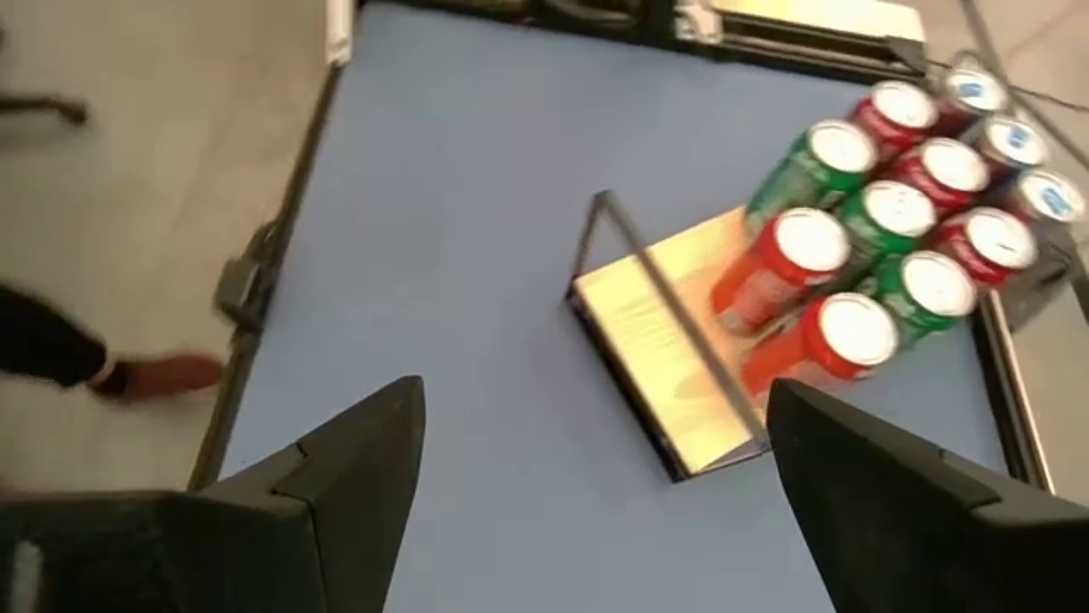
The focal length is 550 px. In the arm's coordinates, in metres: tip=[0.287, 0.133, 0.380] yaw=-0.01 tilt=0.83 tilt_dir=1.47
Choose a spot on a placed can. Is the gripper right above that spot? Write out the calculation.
Placed can: at (838, 343)
Spot straight below the gripper: (518, 542)
Offset right in the picture ≈ 0.209 m
Offset up in the picture ≈ 0.116 m
Picture right, in the arm's axes = (cos(yaw), sin(yaw)) = (cos(-0.01), sin(-0.01)) = (1.000, -0.010)
Picture up, in the arm's axes = (-sin(yaw), cos(yaw)) = (0.010, 1.000)
Move = offset right · picture right + offset up · picture up = 0.209 · (1.000, -0.010) + 0.116 · (0.010, 1.000) = (0.210, 0.114) m
Target = tip + move = (0.287, 0.133) + (0.210, 0.114) = (0.497, 0.247) m
Distance to move = √(0.210² + 0.114²) = 0.239 m
Lined up (within 0.02 m)? 0.239 ≥ 0.02, so no
